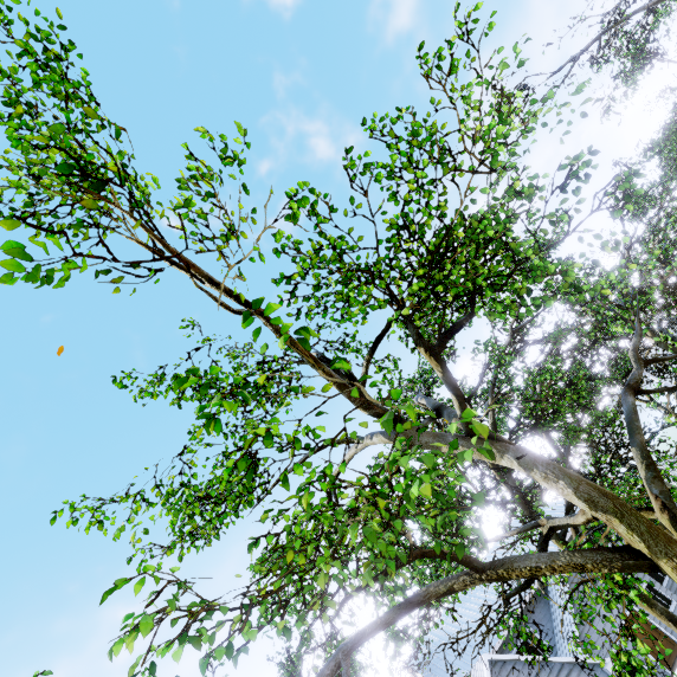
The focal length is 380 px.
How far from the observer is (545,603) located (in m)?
23.5

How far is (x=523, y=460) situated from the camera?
222 inches

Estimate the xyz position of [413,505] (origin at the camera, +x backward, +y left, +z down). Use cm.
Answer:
(-263, -51, 114)

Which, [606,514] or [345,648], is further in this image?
[345,648]

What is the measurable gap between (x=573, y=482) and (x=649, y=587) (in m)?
24.0

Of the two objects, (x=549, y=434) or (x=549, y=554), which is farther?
(x=549, y=434)

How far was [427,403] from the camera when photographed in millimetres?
8384

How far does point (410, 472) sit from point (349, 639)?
457cm

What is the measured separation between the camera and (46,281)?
2.76m

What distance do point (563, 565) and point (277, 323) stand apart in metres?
5.24

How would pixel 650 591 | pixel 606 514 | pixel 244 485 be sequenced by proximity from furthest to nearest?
1. pixel 650 591
2. pixel 244 485
3. pixel 606 514

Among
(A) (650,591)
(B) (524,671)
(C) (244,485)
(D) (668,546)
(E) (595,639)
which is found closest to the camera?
(D) (668,546)

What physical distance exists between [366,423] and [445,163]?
14.0ft

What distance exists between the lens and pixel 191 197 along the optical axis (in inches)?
219

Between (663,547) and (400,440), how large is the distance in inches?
152

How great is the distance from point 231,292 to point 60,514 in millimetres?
4567

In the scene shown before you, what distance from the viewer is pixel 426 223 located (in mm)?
5651

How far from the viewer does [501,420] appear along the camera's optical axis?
19.8 m

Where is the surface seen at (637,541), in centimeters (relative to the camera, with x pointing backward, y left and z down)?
(-472, -360, 244)

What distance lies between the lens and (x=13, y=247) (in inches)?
85.1

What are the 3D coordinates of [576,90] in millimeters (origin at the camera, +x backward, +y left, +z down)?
(-5357, -3378, -3525)

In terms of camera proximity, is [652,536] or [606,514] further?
[606,514]

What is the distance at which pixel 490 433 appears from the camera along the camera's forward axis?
6352 millimetres
